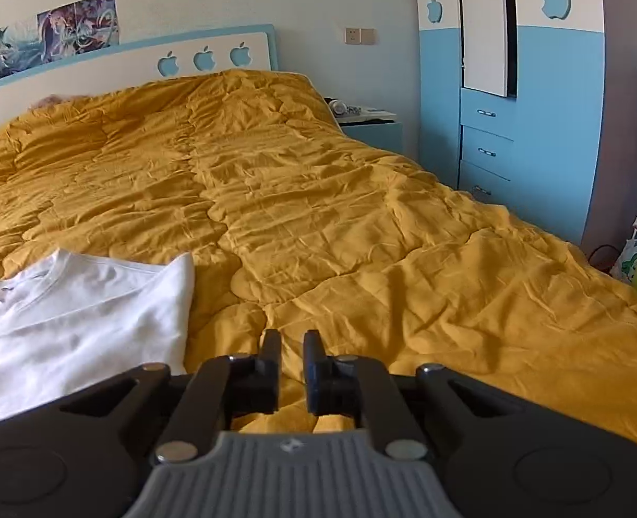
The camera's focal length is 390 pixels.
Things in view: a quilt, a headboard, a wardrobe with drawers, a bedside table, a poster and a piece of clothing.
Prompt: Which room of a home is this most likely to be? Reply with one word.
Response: Bedroom

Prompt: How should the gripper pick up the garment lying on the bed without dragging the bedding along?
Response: Pinch one edge and lift gently

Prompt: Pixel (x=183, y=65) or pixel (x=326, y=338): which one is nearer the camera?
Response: pixel (x=326, y=338)

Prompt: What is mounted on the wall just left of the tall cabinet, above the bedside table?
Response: Wall sockets or switches

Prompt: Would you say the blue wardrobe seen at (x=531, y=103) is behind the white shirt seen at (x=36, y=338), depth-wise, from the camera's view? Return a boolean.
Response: true

